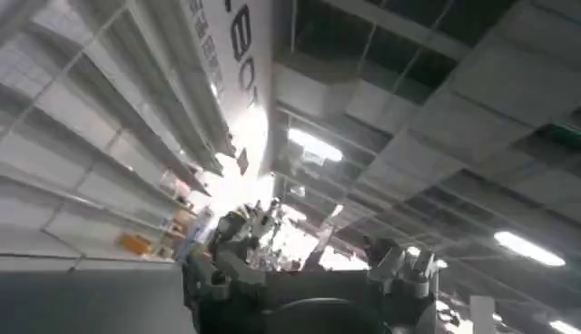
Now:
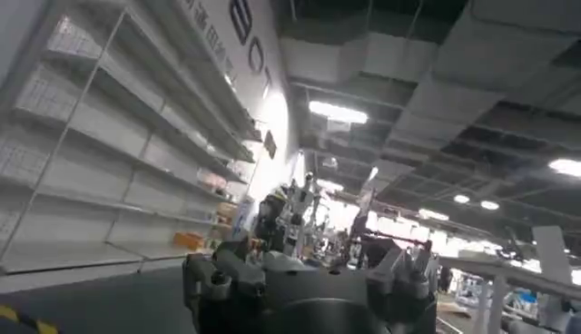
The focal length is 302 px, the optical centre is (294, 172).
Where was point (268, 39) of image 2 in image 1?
[262, 61]
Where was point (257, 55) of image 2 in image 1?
[248, 74]
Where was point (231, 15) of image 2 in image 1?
[231, 32]
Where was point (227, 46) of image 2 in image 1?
[221, 59]
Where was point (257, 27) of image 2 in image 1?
[254, 48]
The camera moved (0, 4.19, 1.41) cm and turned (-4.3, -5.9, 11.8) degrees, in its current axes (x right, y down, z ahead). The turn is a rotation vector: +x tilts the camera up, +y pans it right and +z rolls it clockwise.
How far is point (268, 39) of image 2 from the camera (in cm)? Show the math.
Match in image 1: (262, 61)
Lens distortion: small
Without the rotation = (262, 61) rotated by (4.3, 5.9, -11.8) degrees = (268, 42)
Parallax in y = 42 - 39 = 3 px, too small to triangulate
Depth ≈ 421.6 cm
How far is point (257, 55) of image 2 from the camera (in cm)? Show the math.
Match in image 1: (248, 74)
Lens distortion: small
Without the rotation = (248, 74) rotated by (4.3, 5.9, -11.8) degrees = (257, 59)
Parallax in y = 59 - 55 = 4 px, too small to triangulate
Depth ≈ 402.9 cm
